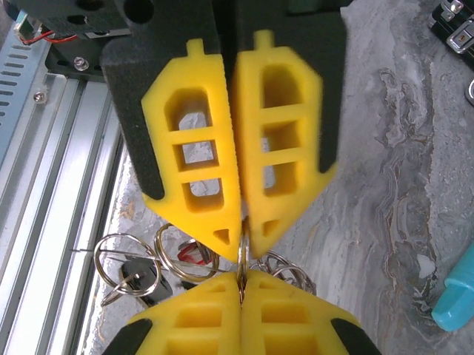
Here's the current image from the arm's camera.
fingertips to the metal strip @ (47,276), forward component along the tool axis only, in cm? 10.5 cm
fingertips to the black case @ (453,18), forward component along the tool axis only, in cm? 31.7 cm
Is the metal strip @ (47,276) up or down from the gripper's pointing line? down
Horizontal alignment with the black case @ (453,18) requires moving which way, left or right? right
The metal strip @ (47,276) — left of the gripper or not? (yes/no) yes
